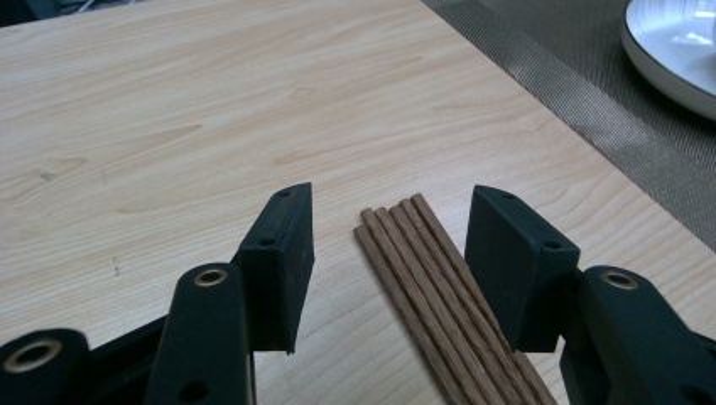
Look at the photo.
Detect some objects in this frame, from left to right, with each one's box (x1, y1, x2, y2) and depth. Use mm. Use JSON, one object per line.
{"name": "brown wooden stick", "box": [355, 224, 469, 405], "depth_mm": 157}
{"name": "brown wooden stick", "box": [390, 204, 523, 403], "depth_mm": 179}
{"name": "brown wooden stick", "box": [400, 199, 535, 405], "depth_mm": 156}
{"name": "gray woven placemat", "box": [424, 0, 716, 251], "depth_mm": 297}

